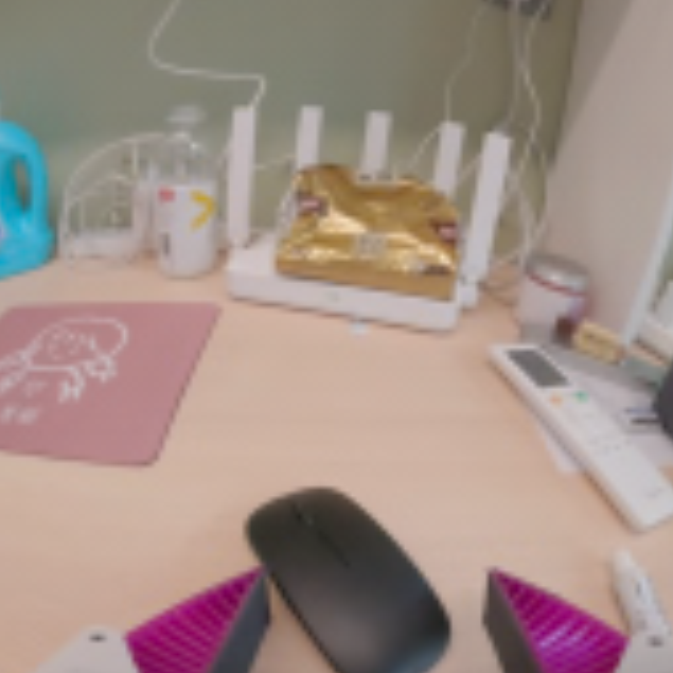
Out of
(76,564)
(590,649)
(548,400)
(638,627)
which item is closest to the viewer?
(590,649)

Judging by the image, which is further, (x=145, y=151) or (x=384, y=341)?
(x=145, y=151)

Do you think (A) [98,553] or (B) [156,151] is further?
(B) [156,151]

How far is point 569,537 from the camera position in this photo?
0.721ft

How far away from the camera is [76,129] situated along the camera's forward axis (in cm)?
51.7

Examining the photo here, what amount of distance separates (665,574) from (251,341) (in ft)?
1.130

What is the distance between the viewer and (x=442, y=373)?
1.167 feet

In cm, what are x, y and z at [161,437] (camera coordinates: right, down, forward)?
(-11.1, 5.9, 27.1)

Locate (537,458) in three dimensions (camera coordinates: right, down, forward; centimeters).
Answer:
(13.2, 7.8, 27.7)

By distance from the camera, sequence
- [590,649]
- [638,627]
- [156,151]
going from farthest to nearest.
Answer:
[156,151]
[638,627]
[590,649]

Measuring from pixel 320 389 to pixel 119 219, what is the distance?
431 millimetres

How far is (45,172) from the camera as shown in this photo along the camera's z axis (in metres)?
0.492

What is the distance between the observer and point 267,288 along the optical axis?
42.0 cm

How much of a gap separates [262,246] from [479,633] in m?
0.408

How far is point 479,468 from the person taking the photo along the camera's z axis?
266mm

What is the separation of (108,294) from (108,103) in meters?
0.284

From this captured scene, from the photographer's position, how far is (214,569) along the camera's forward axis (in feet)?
0.641

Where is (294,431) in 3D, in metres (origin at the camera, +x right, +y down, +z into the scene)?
(-0.027, 0.059, 0.287)

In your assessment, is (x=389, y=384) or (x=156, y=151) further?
(x=156, y=151)

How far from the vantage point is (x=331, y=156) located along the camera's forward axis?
0.549 meters

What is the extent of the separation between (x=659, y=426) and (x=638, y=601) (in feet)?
0.630

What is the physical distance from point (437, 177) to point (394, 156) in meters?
0.105

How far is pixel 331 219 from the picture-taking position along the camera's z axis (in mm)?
401
